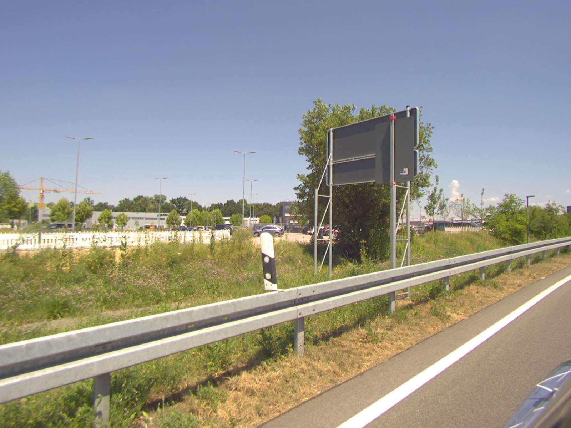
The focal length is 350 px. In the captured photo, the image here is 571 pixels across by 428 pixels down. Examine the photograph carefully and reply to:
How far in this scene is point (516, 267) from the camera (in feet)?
33.6

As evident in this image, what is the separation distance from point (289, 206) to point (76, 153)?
90.4ft

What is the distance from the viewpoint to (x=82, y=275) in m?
10.4

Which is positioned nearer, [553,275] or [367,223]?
[553,275]

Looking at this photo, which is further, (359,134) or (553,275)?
(553,275)

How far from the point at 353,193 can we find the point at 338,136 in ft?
26.2

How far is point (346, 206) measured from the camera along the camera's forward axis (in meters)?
19.6

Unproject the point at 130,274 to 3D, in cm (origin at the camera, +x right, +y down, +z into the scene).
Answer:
(-501, 189, 1121)

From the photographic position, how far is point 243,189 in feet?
140

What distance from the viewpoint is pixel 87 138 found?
35.2m

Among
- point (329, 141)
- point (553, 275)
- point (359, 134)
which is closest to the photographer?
point (359, 134)

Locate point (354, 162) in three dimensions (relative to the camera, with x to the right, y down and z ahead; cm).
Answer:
(152, -111, 797)

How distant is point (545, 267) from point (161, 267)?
1177 centimetres

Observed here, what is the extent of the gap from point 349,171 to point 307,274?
7867 millimetres

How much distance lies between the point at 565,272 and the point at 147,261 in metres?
12.4

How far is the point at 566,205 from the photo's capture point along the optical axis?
1534 inches

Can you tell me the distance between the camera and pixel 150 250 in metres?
12.8

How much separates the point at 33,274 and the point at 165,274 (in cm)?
375

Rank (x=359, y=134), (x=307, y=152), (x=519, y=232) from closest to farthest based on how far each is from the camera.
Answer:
(x=359, y=134) → (x=307, y=152) → (x=519, y=232)

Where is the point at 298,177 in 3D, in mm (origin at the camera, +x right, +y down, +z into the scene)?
(656, -1754, 17561)

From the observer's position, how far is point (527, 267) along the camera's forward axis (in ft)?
34.6

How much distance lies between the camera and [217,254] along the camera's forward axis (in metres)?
14.4

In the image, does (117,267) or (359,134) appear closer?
(359,134)
